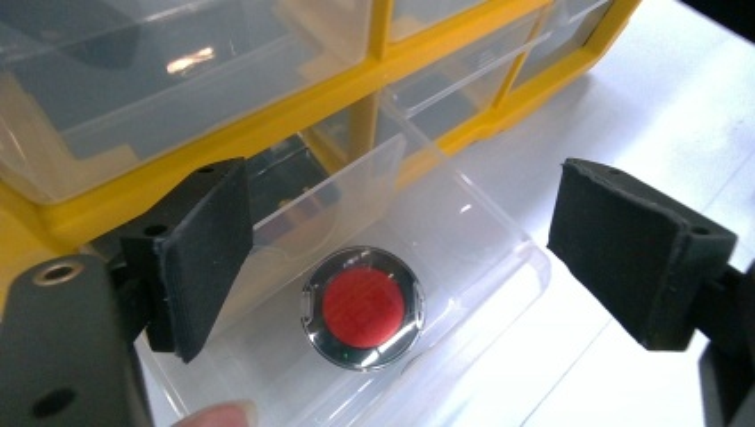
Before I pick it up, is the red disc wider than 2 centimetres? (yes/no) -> yes
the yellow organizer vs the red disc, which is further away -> red disc
